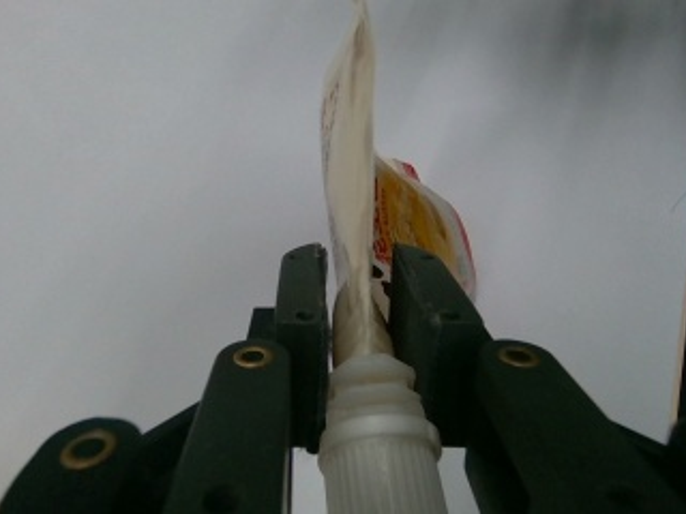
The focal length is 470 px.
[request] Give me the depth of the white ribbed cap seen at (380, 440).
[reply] Its depth is about 0.072 m.
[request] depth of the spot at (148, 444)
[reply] I'd say 0.062 m.
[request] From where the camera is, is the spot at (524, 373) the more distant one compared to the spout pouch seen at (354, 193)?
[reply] No
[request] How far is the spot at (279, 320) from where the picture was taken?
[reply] It's roughly 0.080 m from the lens.
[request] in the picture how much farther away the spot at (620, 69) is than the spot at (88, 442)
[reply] Around 0.212 m deeper.
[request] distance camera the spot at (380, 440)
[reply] The spot at (380, 440) sits about 0.072 m away.
